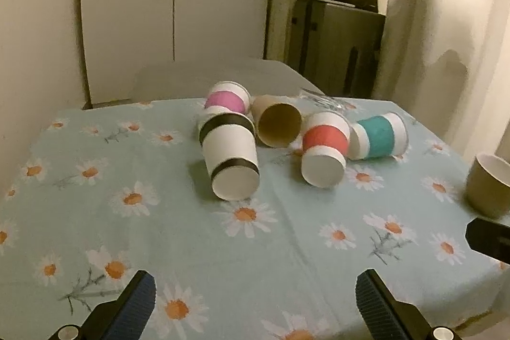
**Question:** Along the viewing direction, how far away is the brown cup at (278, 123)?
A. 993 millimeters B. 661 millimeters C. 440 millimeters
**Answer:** C

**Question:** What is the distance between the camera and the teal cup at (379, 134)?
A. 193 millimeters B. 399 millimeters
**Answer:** B

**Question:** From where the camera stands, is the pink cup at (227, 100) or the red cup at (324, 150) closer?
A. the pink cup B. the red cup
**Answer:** B

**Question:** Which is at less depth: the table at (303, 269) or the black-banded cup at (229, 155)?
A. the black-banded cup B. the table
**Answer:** B

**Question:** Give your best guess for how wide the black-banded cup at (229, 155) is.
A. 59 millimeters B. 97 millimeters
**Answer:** A

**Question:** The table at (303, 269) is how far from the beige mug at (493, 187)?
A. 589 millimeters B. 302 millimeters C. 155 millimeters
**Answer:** B

